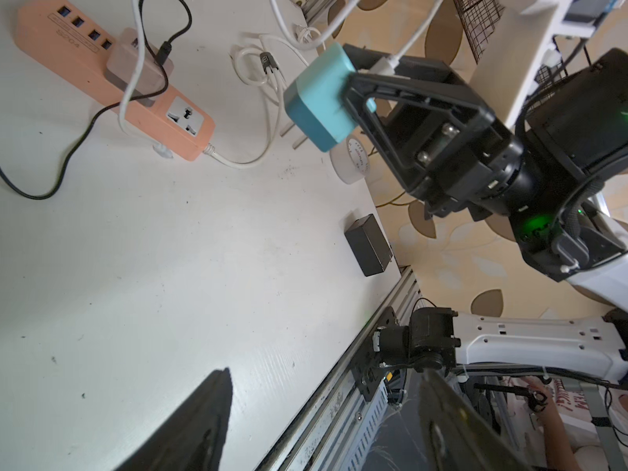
Which way should the wrist camera pan, right or left, to push the pink power strip out of the image soonest?
Right.
Turn the image a quarter turn anticlockwise: which of the pink power strip or the teal charger block at (314, 108) is then nearer the right-hand edge?
The teal charger block.
Would moving the pink power strip a bit to the left, as the camera sees it, bring it sideways closer to the teal charger block at (314, 108)?
No.
Scanning upward from the bottom edge of the image, which of the pink power strip or the teal charger block at (314, 108) do you hit first?
The teal charger block.
